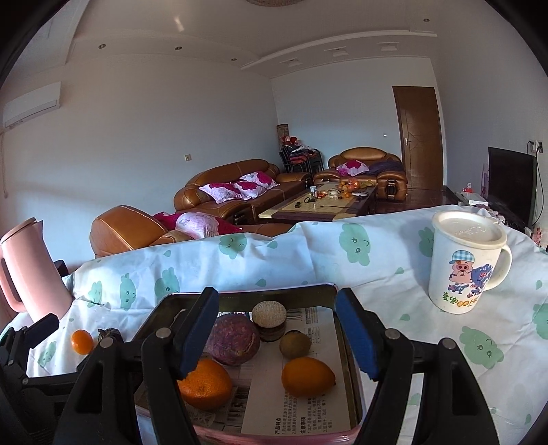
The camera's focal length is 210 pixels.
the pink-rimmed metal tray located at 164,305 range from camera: 0.216 metres
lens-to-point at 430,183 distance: 3.290 metres
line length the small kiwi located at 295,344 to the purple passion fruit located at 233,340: 0.054 metres
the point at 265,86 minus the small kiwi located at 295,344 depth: 3.640 metres
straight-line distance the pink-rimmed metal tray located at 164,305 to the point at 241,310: 0.094 metres
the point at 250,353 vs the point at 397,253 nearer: the point at 250,353
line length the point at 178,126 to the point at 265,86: 2.565 metres
